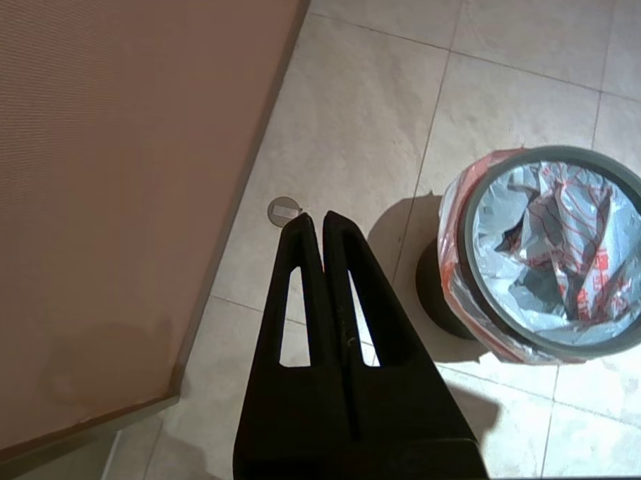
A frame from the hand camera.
Find out if the spot at pixel x=248, y=93 is farther than 300 mm from the camera
Yes
Find out if the spot at pixel x=412, y=107 is farther than 470 mm from the camera
Yes
Find out if the spot at pixel x=466, y=212 is farther than 900 mm from the camera
No
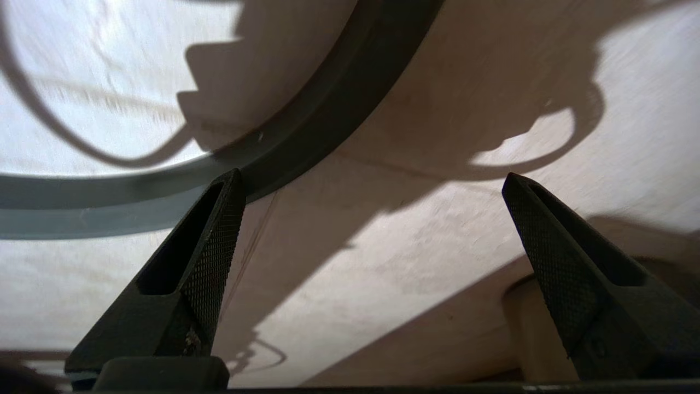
Find out if the floor at x=372, y=175 is farther than 90 mm from the camera
Yes
Find out if the spot at pixel x=480, y=159 is farther than 100 mm from the camera
Yes
Find out if the spot at pixel x=404, y=289 is farther than 660 mm from the camera
No
